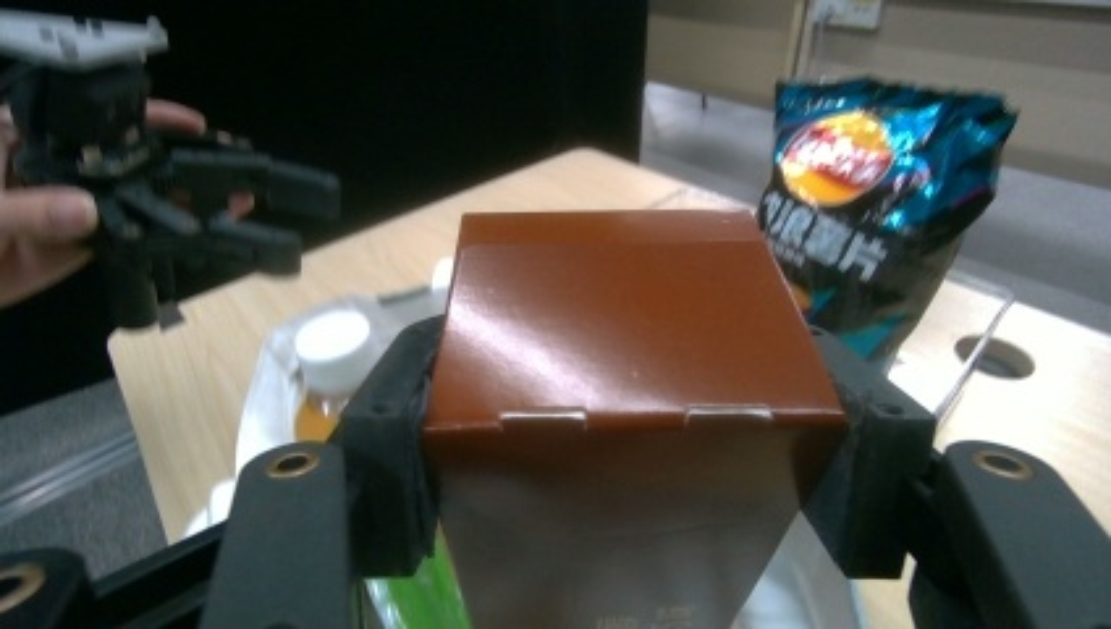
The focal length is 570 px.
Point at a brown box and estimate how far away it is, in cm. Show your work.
Position in the image: (635, 425)
Edges: (428, 419), (842, 419)
Size in pixels = 842 - 428 = 414 px
True size ~ 5.3 cm
Depth = focal length * true size / size in pixels = 570 * 5.3 / 414 = 7.3 cm
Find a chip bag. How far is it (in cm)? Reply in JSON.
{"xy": [884, 174], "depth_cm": 31.0}
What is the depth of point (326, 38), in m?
1.222
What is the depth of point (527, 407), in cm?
7.3
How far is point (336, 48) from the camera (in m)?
1.242
